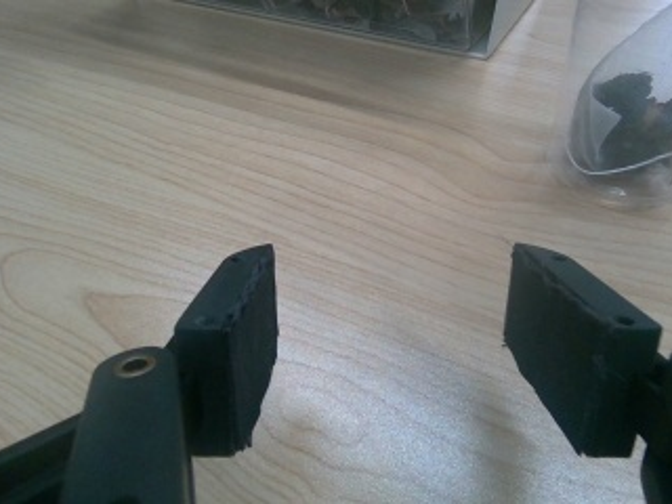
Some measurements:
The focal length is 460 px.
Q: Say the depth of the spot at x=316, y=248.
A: Along the camera's viewing axis, the spot at x=316, y=248 is 15.8 cm out.
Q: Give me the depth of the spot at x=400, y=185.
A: In camera coordinates, the spot at x=400, y=185 has a depth of 17.4 cm.
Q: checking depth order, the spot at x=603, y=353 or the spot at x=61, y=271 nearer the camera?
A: Of the spot at x=603, y=353 and the spot at x=61, y=271, the camera is closer to the spot at x=603, y=353.
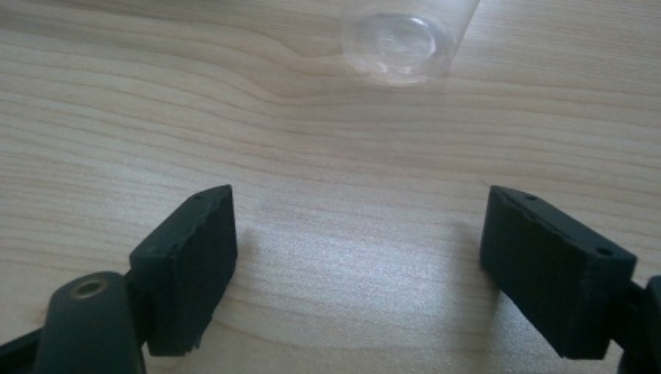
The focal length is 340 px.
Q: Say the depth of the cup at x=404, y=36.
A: Along the camera's viewing axis, the cup at x=404, y=36 is 15.2 cm out.
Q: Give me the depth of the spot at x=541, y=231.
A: In camera coordinates, the spot at x=541, y=231 has a depth of 7.0 cm.
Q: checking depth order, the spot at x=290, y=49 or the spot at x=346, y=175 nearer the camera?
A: Of the spot at x=290, y=49 and the spot at x=346, y=175, the camera is closer to the spot at x=346, y=175.
